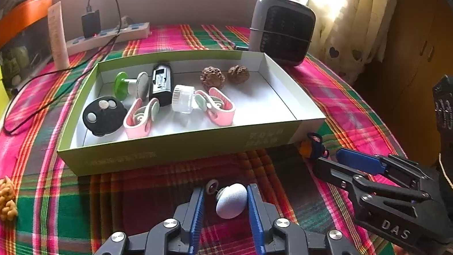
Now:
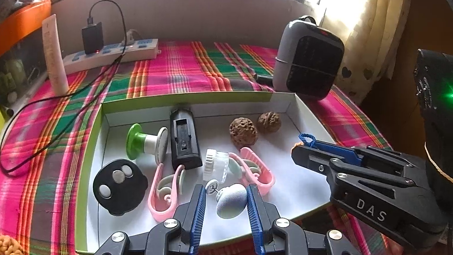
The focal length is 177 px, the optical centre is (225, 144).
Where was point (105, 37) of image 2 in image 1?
[102, 23]
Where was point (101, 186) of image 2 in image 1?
[89, 114]
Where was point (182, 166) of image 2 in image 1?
[155, 99]
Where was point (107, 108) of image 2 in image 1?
[102, 67]
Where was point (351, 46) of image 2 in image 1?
[337, 27]
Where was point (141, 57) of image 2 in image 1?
[134, 37]
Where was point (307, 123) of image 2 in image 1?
[278, 78]
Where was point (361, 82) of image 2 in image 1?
[350, 62]
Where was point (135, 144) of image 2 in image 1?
[121, 86]
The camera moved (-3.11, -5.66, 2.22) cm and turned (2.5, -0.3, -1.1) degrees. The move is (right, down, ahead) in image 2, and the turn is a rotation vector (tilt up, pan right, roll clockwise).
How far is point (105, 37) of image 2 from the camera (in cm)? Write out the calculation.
Same point in image 1: (102, 23)
Lens distortion: too large to triangulate
Depth by eye ≈ 34.1 cm
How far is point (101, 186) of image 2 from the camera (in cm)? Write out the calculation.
Same point in image 1: (89, 114)
Lens distortion: too large to triangulate
Depth by eye ≈ 10.5 cm
